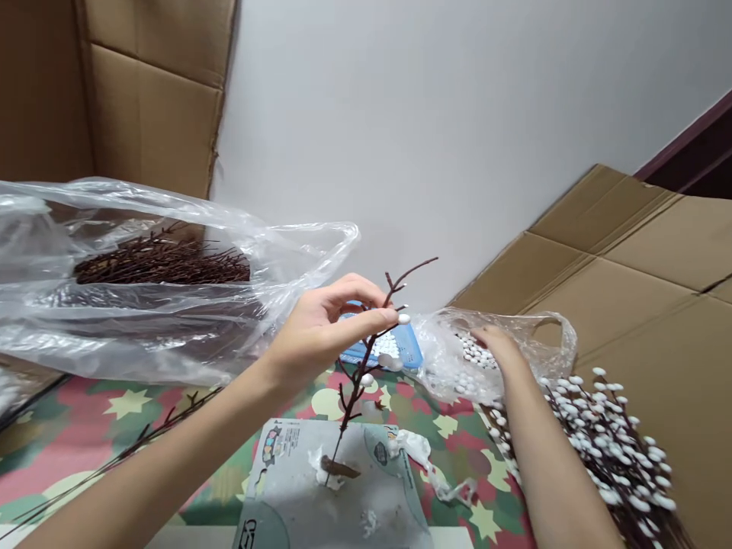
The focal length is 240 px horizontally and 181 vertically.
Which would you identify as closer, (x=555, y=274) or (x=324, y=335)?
(x=324, y=335)

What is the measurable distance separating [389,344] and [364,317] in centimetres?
43.7

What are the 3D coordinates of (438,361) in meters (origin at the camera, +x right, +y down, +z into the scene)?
(0.145, 0.232, 0.496)

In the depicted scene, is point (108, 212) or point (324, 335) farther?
point (108, 212)

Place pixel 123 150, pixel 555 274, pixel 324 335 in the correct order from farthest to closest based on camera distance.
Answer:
pixel 555 274 > pixel 123 150 > pixel 324 335

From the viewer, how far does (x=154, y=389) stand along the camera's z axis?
309mm

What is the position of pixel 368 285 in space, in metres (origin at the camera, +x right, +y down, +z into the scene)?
(0.002, 0.011, 0.182)

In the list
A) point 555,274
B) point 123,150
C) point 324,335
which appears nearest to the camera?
point 324,335

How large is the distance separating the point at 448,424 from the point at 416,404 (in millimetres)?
60

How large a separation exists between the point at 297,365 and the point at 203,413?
8.0 cm

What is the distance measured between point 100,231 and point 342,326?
447mm

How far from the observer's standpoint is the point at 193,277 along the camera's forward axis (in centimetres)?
38.0

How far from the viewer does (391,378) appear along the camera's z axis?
46.9 centimetres

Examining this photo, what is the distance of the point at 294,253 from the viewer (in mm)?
415

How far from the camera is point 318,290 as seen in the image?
6.84 inches

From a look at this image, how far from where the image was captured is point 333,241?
0.423m

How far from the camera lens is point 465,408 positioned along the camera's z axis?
46.9 cm

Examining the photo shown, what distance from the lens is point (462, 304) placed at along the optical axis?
622mm

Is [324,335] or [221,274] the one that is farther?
[221,274]

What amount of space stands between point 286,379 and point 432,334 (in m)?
0.466

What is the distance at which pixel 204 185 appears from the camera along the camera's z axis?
394 mm

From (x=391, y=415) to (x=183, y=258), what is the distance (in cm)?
52.2

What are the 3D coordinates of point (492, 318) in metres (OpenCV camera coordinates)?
(0.309, 0.144, 0.606)
